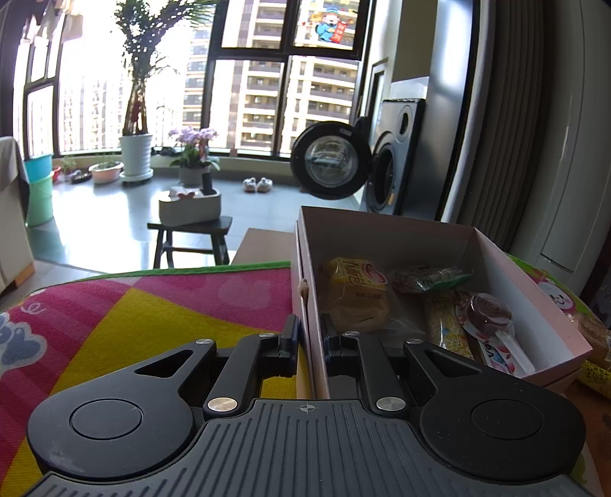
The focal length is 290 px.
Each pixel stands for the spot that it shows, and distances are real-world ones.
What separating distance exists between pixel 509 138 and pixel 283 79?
205.4 centimetres

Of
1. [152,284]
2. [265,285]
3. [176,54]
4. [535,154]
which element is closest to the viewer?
[152,284]

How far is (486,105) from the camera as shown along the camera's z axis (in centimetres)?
64.2

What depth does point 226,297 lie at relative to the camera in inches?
9.00

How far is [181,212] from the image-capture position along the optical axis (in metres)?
0.965

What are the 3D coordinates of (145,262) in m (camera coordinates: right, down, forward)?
(-0.755, 0.052, 1.196)

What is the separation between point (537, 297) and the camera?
166mm

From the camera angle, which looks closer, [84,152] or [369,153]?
[369,153]

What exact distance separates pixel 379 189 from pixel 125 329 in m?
1.561

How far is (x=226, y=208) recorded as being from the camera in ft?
6.056

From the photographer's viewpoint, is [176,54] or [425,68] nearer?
[425,68]

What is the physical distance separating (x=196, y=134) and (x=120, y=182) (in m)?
0.849

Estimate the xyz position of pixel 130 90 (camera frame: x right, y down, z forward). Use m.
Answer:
(-1.474, -1.358, 1.788)

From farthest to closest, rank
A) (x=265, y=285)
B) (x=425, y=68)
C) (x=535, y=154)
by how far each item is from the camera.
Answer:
1. (x=425, y=68)
2. (x=535, y=154)
3. (x=265, y=285)

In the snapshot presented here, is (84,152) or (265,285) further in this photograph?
(84,152)

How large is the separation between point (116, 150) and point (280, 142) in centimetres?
170.5

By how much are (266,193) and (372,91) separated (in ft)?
3.863

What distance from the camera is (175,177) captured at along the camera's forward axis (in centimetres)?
223.7

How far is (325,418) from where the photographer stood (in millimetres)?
54

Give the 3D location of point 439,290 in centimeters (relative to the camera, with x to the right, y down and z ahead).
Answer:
(11.7, 3.4, 23.1)

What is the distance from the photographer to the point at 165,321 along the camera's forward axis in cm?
18.3

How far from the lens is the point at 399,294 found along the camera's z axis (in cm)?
23.7

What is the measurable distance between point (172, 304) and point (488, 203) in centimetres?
92.5
